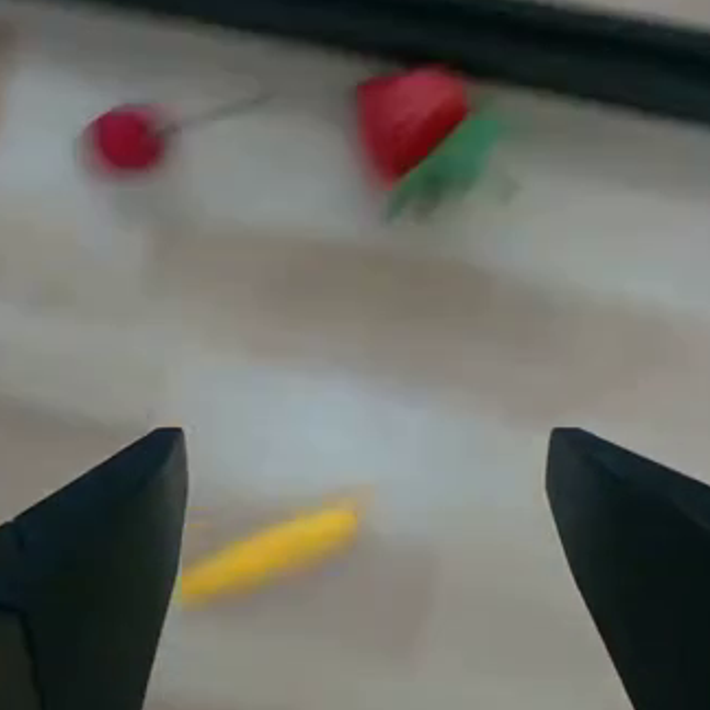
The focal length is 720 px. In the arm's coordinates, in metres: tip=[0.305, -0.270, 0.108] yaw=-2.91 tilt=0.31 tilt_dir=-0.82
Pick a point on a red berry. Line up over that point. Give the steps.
Red berry: at (126, 134)
Where the gripper would land: (411, 368)
Error right in the image: about -0.081 m
Error up in the image: about 0.069 m
Image right, in the arm's axes = (cos(yaw), sin(yaw)) = (cos(-2.91), sin(-2.91)) = (-0.973, -0.230)
Image up, in the arm's axes = (-sin(yaw), cos(yaw)) = (0.230, -0.973)
Move = error right * image right + error up * image up = -0.081 * (-0.973, -0.230) + 0.069 * (0.230, -0.973) = (0.095, -0.049) m
New position = tip + move = (0.305, -0.270) + (0.095, -0.049) = (0.400, -0.319) m
Distance to move = sqrt(0.095^2 + (-0.049)^2) = 0.107 m
Lined up before the move (within 0.02 m)? 0.107 >= 0.02, so no
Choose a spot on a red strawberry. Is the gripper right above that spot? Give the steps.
Red strawberry: at (413, 101)
Where the gripper would land: (411, 368)
Error right in the image: about 0.001 m
Error up in the image: about 0.074 m
Image right, in the arm's axes = (cos(yaw), sin(yaw)) = (cos(-2.91), sin(-2.91)) = (-0.973, -0.230)
Image up, in the arm's axes = (-sin(yaw), cos(yaw)) = (0.230, -0.973)
Move = error right * image right + error up * image up = 0.001 * (-0.973, -0.230) + 0.074 * (0.230, -0.973) = (0.016, -0.072) m
New position = tip + move = (0.305, -0.270) + (0.016, -0.072) = (0.321, -0.342) m
Distance to move = sqrt(0.016^2 + (-0.072)^2) = 0.074 m
Lined up (within 0.02 m)? 0.074 >= 0.02, so no
